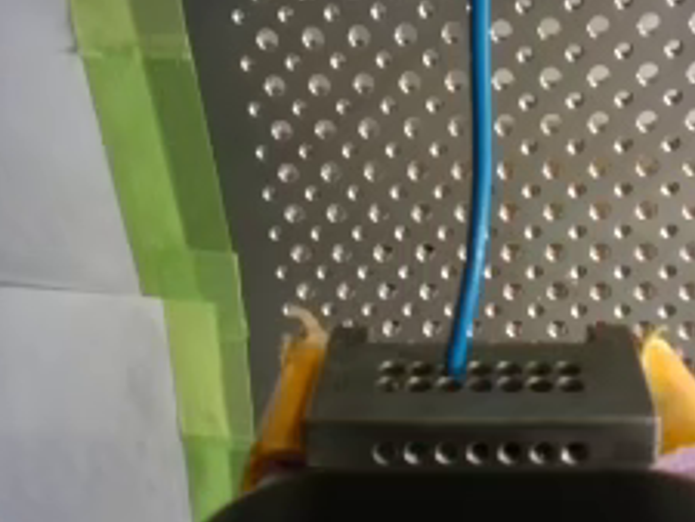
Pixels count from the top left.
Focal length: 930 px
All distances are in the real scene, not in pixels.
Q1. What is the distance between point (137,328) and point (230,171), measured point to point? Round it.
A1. About 0.10 m.

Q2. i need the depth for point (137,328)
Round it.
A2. About 0.49 m.

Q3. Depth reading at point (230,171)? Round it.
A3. About 0.43 m.

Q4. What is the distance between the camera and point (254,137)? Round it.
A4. About 0.42 m.

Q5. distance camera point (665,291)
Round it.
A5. About 0.41 m.

